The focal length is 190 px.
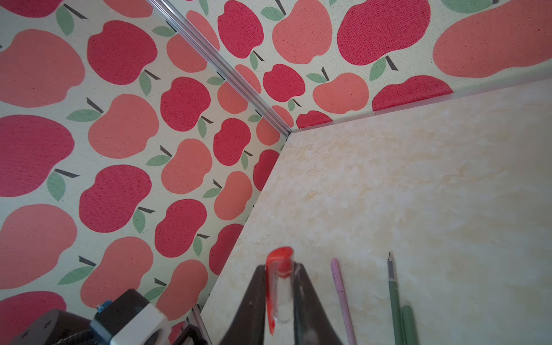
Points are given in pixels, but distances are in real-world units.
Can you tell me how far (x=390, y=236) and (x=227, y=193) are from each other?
569mm

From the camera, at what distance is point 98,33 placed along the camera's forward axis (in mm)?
538

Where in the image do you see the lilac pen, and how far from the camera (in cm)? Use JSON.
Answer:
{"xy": [340, 295], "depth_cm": 35.6}

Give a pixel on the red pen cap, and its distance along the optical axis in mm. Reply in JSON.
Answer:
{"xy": [280, 282], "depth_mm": 88}

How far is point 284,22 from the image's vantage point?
514 mm

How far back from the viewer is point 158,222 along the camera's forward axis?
0.62 meters

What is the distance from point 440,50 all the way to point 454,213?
1.012ft

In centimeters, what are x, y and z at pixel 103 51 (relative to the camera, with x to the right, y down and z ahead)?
(-49.5, -29.7, 54.5)

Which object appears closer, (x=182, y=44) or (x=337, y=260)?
(x=337, y=260)

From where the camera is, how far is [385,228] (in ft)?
1.22

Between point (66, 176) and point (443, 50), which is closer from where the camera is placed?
point (443, 50)

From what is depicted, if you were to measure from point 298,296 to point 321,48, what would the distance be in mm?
571

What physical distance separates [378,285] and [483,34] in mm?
457

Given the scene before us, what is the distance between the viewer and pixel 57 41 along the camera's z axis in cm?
49.0

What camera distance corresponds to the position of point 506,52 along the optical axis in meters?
0.35

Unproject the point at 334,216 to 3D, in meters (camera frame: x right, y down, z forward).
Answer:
(0.135, 0.119, 0.467)

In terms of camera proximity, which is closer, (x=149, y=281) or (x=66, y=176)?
(x=66, y=176)

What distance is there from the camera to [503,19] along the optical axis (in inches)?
12.65

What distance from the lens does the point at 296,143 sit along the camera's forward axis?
776 mm
